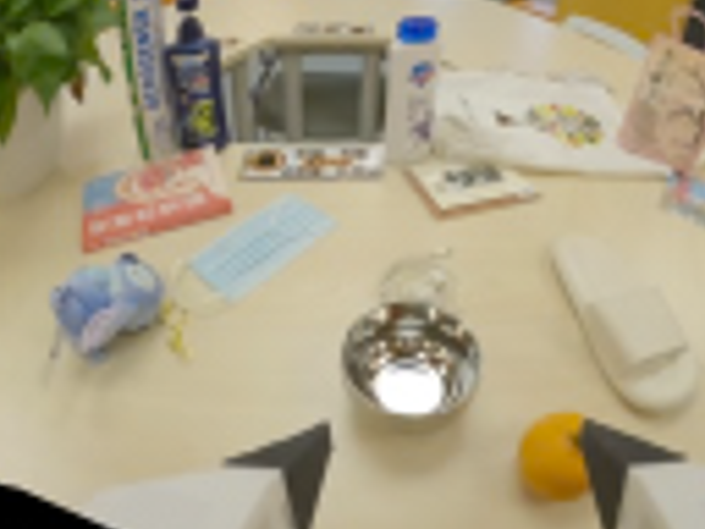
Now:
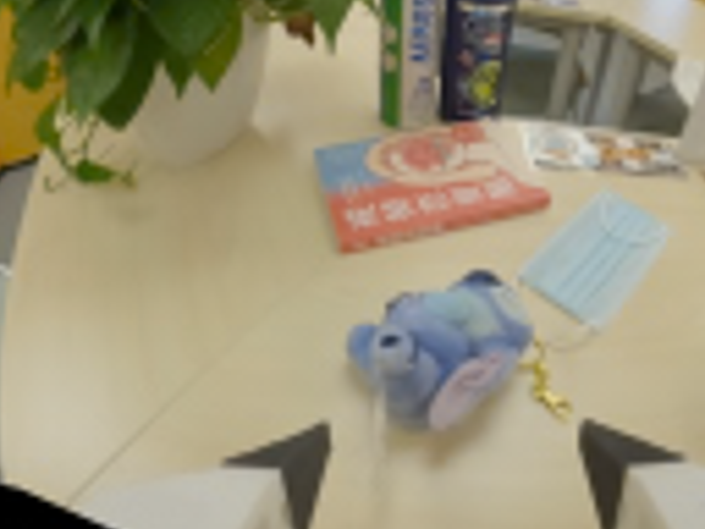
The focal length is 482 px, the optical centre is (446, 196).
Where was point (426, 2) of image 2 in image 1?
[149, 61]
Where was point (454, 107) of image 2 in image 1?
[187, 139]
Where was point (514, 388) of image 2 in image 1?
[158, 340]
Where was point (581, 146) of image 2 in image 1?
[288, 159]
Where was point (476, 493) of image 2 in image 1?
[117, 407]
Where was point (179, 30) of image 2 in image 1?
out of view
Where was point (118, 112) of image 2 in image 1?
out of view
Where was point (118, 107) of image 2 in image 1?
out of view
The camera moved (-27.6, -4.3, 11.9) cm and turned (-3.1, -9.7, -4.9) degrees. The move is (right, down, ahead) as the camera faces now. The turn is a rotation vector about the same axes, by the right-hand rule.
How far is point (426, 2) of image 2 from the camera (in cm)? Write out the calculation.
In image 1: (149, 61)
Lens distortion: too large to triangulate
Estimated depth ≈ 49.6 cm
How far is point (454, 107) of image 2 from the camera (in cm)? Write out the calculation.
In image 1: (187, 139)
Lens distortion: too large to triangulate
Estimated depth ≈ 57.9 cm
